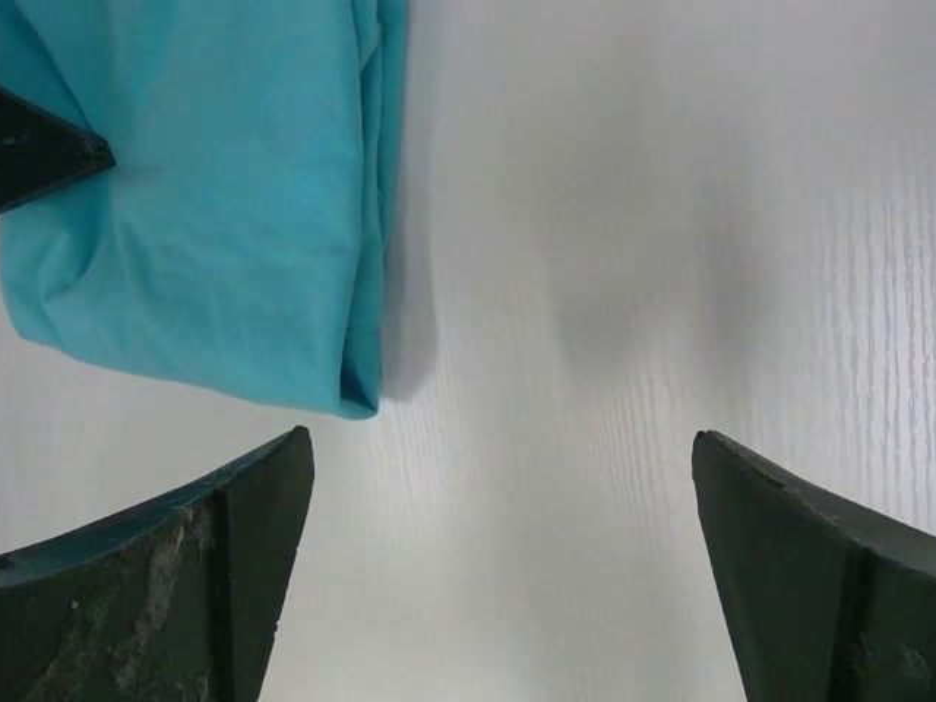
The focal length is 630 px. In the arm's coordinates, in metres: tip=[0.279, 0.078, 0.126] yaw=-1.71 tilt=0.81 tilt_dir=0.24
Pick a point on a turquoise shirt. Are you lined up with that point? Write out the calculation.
Turquoise shirt: at (205, 190)
Going straight down, the gripper lands at: (606, 371)
Gap right in the picture ≈ -0.175 m
Gap up in the picture ≈ 0.074 m
Picture right, in the arm's axes = (cos(yaw), sin(yaw)) = (cos(-1.71), sin(-1.71)) = (-0.139, -0.990)
Picture up, in the arm's axes = (-sin(yaw), cos(yaw)) = (0.990, -0.139)
Move = gap right × picture right + gap up × picture up = -0.175 × (-0.139, -0.990) + 0.074 × (0.990, -0.139) = (0.098, 0.163) m
Goal = tip + move = (0.279, 0.078) + (0.098, 0.163) = (0.377, 0.241) m
Length of the move = √(0.098² + 0.163²) = 0.190 m
Lined up (within 0.02 m)? 0.190 ≥ 0.02, so no
